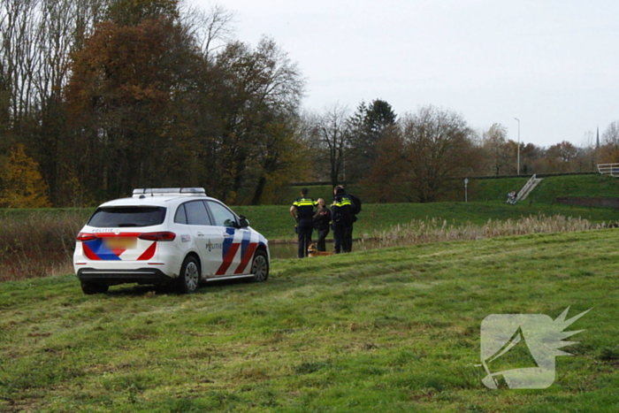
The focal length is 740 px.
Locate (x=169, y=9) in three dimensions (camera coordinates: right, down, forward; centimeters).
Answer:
(-930, -1309, 4944)

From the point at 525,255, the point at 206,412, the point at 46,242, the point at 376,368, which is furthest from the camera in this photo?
the point at 46,242

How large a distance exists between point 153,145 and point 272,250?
17.8 metres

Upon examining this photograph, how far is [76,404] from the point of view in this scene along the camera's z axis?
17.4 ft

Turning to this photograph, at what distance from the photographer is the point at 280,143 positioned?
186 ft

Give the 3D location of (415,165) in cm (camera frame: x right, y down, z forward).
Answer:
(894, -344, 6303)

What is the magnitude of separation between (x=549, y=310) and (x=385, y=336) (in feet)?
7.72

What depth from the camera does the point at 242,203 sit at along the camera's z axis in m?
57.9

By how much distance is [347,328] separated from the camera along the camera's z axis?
8250 mm

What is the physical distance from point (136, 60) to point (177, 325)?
3721 cm

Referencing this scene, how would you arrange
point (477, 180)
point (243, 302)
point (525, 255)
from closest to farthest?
point (243, 302), point (525, 255), point (477, 180)

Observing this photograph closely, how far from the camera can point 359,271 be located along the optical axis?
1424cm

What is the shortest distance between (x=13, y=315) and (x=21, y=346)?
228 cm

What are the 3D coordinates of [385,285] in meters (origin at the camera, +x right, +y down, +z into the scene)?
(1.23, 1.28, 12.13)

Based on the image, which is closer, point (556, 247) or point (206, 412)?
point (206, 412)

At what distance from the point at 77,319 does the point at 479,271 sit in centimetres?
739

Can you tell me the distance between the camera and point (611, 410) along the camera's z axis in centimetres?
477

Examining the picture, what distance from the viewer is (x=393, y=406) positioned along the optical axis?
5.08 metres

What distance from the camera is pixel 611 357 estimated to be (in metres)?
6.39

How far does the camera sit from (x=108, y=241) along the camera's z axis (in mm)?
11289

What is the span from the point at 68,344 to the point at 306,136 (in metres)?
71.0

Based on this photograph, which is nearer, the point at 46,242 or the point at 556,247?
the point at 556,247

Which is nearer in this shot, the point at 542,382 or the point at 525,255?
the point at 542,382
